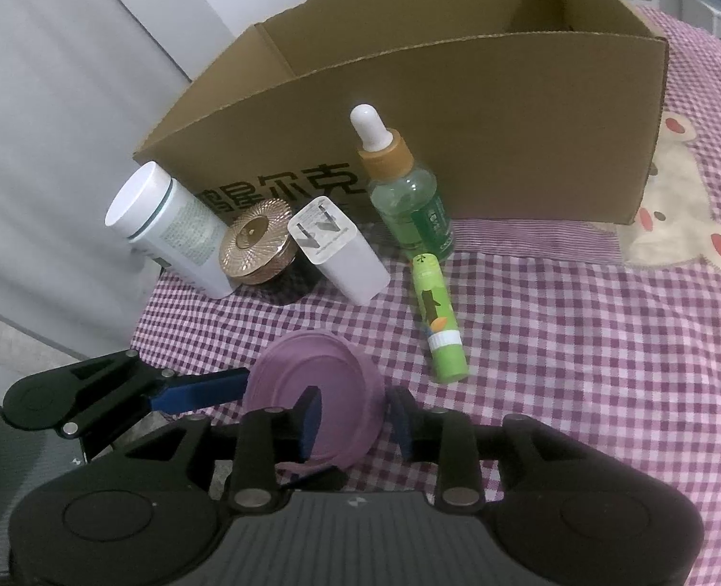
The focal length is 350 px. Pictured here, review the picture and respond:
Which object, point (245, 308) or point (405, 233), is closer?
point (405, 233)

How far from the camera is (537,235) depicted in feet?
0.584

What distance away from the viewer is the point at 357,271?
0.607 feet

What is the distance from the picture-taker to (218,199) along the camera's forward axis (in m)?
0.243

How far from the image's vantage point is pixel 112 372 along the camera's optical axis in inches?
5.71

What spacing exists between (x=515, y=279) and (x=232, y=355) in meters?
0.184

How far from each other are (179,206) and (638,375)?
0.888ft

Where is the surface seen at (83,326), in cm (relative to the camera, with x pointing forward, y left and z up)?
(83.8, 83.8, -9.0)

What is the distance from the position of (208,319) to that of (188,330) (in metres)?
0.026

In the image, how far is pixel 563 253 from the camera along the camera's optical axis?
0.548ft

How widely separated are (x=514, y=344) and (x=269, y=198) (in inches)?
6.96

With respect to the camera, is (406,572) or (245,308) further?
(245,308)

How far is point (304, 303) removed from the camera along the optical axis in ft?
0.730

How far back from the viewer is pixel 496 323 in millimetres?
167

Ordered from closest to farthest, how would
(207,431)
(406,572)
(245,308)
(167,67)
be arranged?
(406,572) < (207,431) < (245,308) < (167,67)

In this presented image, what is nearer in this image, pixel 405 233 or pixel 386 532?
pixel 386 532

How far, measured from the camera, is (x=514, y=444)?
0.240 feet

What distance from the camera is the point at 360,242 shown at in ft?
0.569

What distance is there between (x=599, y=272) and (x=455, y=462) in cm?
14.3

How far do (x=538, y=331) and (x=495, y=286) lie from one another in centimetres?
3.3

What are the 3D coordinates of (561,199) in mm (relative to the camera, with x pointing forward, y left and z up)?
(160, -104, 50)

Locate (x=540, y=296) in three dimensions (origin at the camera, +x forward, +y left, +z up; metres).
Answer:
(0.165, -0.091, -0.001)

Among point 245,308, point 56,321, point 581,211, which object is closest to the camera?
point 581,211
